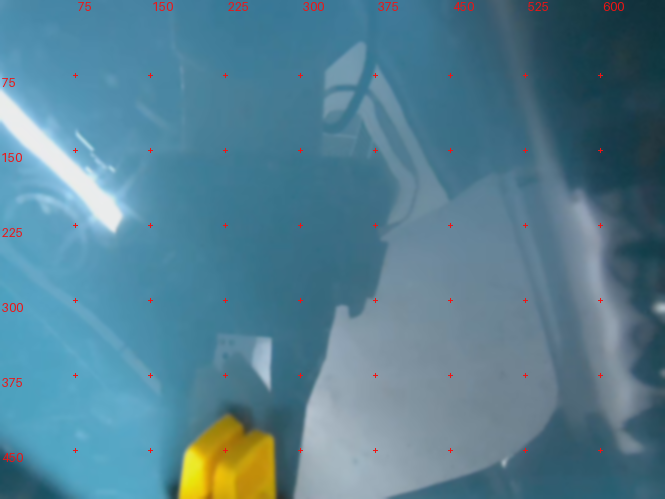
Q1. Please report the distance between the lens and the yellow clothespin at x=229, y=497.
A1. About 7.0 cm

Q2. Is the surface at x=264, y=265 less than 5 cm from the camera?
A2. No

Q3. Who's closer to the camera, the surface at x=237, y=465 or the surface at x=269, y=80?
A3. The surface at x=269, y=80

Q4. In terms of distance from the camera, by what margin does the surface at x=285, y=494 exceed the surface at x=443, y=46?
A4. About 3.5 cm

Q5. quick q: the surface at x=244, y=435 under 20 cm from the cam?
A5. Yes

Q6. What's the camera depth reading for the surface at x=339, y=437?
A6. About 8.4 cm

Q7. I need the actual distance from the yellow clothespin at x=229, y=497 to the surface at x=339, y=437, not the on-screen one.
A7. About 2.5 cm

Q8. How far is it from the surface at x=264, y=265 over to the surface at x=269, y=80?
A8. About 2.4 cm

